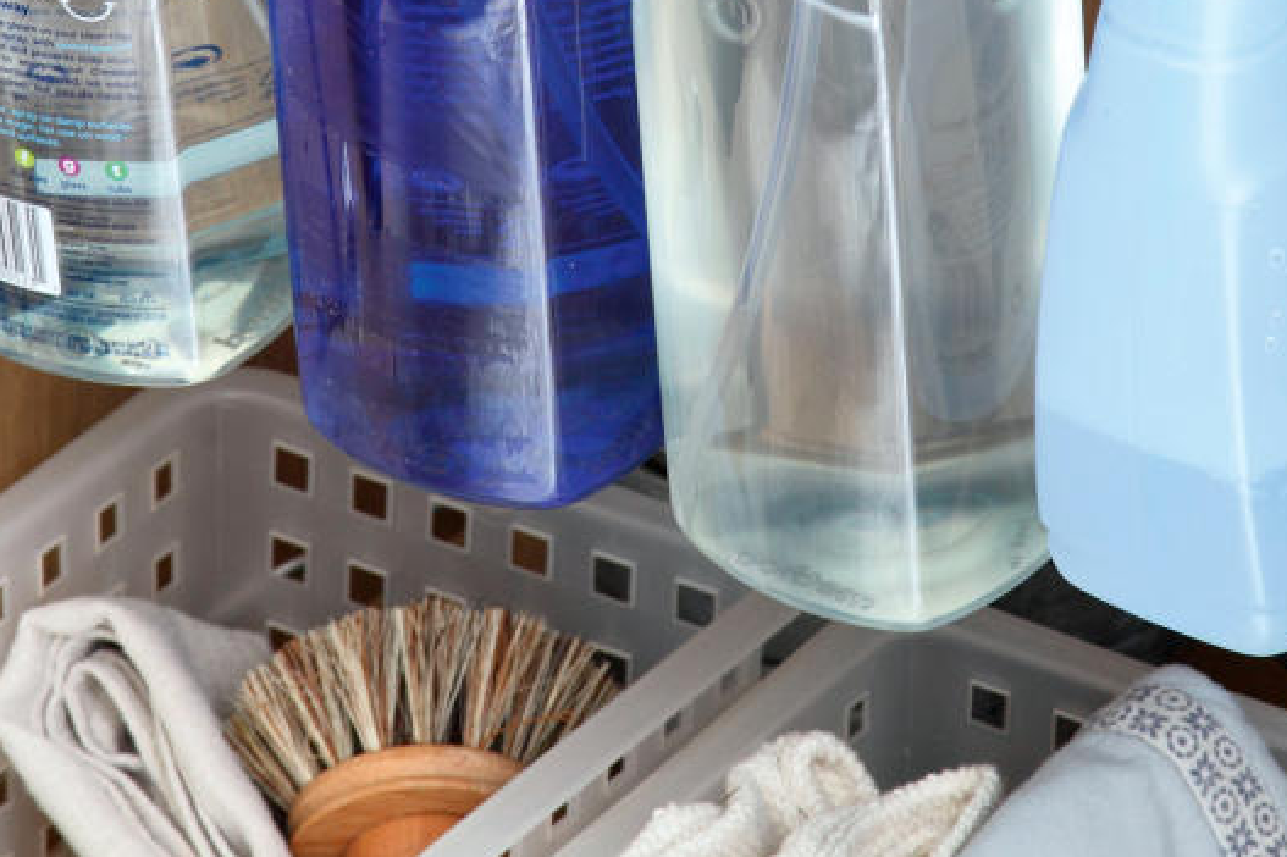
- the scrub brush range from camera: 119 cm
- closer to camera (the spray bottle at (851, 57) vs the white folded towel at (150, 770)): the spray bottle
